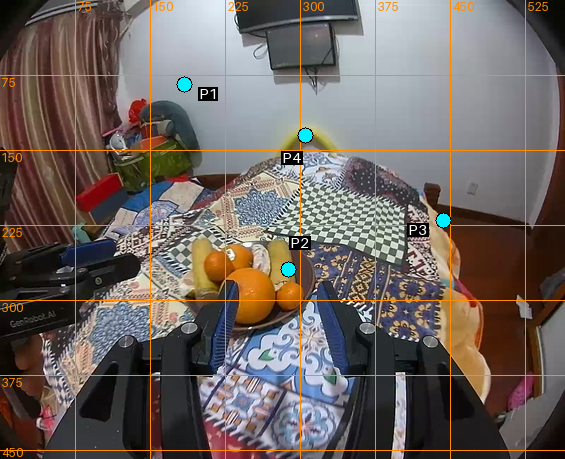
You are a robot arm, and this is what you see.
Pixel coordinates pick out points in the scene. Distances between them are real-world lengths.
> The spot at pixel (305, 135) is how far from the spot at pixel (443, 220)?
3.8 feet
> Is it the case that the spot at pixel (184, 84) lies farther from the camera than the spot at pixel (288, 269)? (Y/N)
Y
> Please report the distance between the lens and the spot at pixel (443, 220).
4.1 feet
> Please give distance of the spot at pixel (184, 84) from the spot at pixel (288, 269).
5.7 feet
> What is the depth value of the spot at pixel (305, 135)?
4.3 feet
